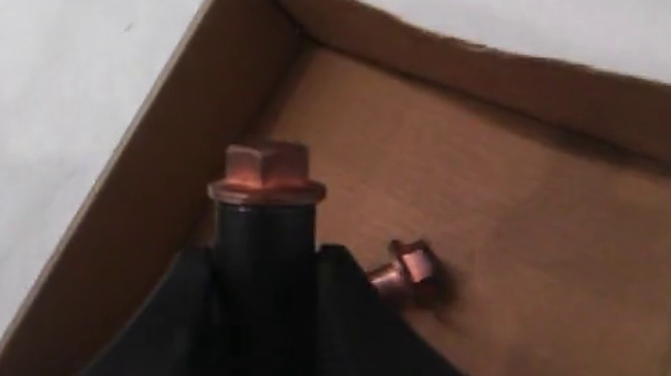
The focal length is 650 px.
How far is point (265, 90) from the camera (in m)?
0.229
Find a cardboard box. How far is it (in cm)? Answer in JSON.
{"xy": [533, 167], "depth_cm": 18.7}
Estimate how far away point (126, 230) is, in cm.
20.9
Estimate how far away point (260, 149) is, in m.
0.106
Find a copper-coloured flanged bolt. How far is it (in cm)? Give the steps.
Pixel: (265, 173)
Opposite edges: (267, 142), (267, 204)
Size in the image = 204 − 142 = 62 px
True size ≈ 1.0 cm
Depth = focal length × true size ÷ size in the image = 650 × 1.0 ÷ 62 = 10.5 cm
